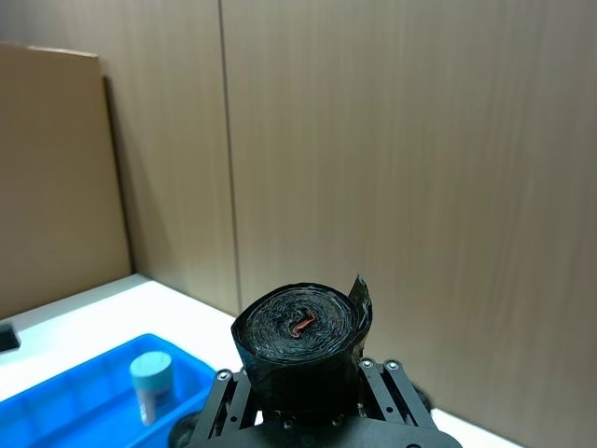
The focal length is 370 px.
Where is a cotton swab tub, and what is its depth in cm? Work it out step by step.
Position in the image: (151, 384)
Opposite edges: (136, 391), (171, 383)
Apparent span = √((171 - 136)² + (391 - 383)²) = 36 px
True span ≈ 4.1 cm
Distance from the camera = focal length · true span / apparent span = 370 · 4.1 / 36 = 42.1 cm
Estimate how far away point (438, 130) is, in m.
0.409
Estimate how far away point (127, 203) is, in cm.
88.2
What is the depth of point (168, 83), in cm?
68.6
